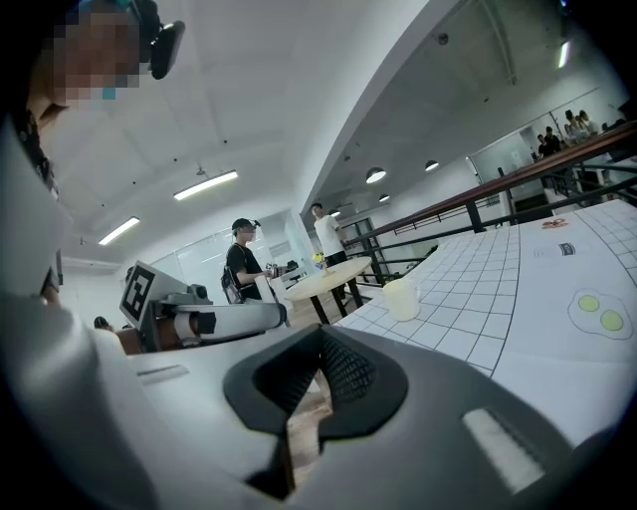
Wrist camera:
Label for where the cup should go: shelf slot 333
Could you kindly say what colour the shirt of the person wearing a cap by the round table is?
Black
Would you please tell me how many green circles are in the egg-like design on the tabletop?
Two
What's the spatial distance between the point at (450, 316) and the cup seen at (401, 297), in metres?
About 0.13 metres.
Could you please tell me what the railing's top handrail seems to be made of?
Wood
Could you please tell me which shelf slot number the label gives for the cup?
The label says the cup should go in shelf slot 333.
